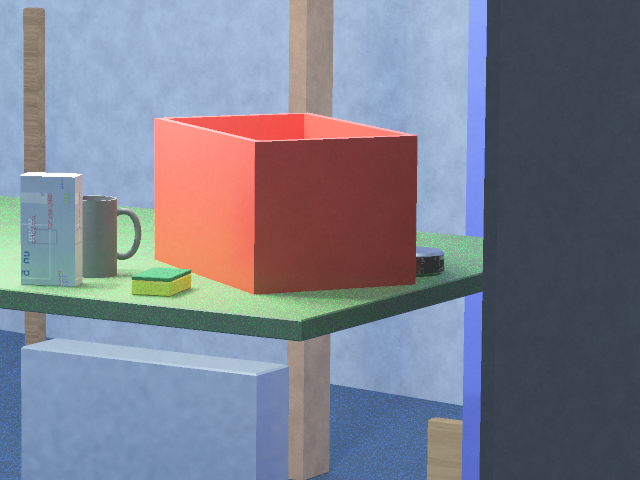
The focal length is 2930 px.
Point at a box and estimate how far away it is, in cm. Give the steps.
Position in the image: (51, 229)
Edges: (51, 173), (52, 285)
Size in pixels = sqrt((52 - 51)**2 + (285 - 173)**2) = 112 px
Physical size ~ 16.4 cm
Distance from the camera = focal length * physical size / size in pixels = 2930 * 16.4 / 112 = 429.0 cm
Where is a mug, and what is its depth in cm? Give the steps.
Position in the image: (104, 236)
Edges: (111, 197), (111, 276)
Size in pixels = 276 - 197 = 79 px
Physical size ~ 11.8 cm
Distance from the camera = focal length * physical size / size in pixels = 2930 * 11.8 / 79 = 437.6 cm
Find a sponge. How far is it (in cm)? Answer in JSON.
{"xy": [161, 282], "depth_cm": 417.2}
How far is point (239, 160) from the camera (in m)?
4.22
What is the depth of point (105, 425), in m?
5.82
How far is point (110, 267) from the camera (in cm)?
435.4
